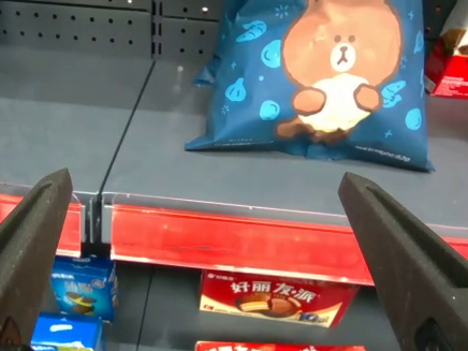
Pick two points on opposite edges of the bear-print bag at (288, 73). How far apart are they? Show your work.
Physical size ≈ 16.6 cm
Edges: (216, 67), (423, 86)
Apparent size = √((423 − 216)² + (86 − 67)²) = 208 px
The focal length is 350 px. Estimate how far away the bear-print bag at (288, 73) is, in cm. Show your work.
Depth = focal length × physical size / apparent size = 350 × 16.6 / 208 = 27.9 cm
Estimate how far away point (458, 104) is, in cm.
43.7
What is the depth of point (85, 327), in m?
0.488
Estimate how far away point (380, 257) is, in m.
0.101
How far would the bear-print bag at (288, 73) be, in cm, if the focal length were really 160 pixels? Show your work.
Depth = focal length × physical size / apparent size = 160 × 16.6 / 208 = 12.8 cm
